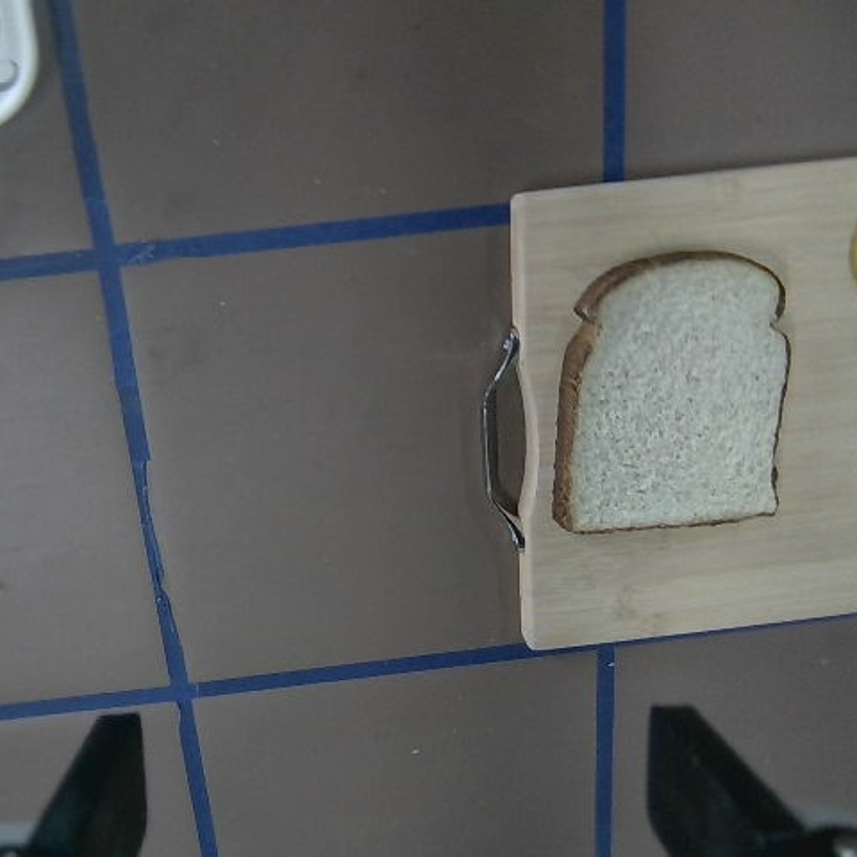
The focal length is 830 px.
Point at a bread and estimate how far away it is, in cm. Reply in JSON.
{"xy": [675, 361], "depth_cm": 38.4}
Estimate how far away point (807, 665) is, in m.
0.470
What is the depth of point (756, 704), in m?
0.477
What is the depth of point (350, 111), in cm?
36.8
